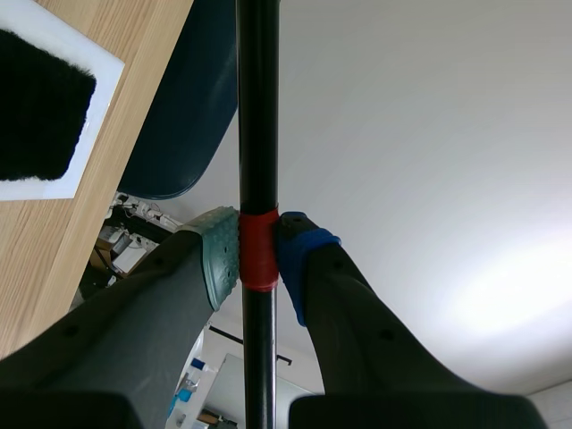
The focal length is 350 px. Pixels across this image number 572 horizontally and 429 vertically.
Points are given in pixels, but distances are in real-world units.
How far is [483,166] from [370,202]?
16.08 inches

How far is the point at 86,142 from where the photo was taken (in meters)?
0.25

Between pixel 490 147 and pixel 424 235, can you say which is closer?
pixel 490 147

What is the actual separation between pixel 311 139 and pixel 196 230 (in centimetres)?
120.1

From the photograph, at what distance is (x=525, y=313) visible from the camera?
1.48 m

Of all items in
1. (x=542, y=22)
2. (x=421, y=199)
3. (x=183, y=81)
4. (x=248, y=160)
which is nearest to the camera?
(x=248, y=160)

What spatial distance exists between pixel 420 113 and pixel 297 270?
1.11 metres

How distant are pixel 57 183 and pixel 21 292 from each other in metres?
0.23

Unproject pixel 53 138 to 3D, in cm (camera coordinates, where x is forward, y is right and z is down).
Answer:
(21.8, -15.0, -4.7)

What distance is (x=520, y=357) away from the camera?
1.67 metres

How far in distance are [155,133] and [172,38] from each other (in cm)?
13.1

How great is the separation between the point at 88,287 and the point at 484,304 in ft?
6.17

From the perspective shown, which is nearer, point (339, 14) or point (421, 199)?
point (339, 14)

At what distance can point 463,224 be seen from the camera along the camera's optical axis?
1294 mm

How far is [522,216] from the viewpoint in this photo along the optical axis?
3.950ft

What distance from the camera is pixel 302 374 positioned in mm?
2367

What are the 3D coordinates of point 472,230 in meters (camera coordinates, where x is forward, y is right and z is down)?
(1.297, 0.675, 0.066)

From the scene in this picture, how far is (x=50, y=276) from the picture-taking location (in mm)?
423

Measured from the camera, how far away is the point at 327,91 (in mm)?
1135

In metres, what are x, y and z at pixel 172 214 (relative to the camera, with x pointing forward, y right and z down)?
(1.787, -0.610, 0.008)

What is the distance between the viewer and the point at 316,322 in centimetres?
9.1

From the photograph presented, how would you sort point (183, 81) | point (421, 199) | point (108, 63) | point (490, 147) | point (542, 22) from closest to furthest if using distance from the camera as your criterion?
1. point (108, 63)
2. point (183, 81)
3. point (542, 22)
4. point (490, 147)
5. point (421, 199)

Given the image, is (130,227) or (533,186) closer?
(533,186)
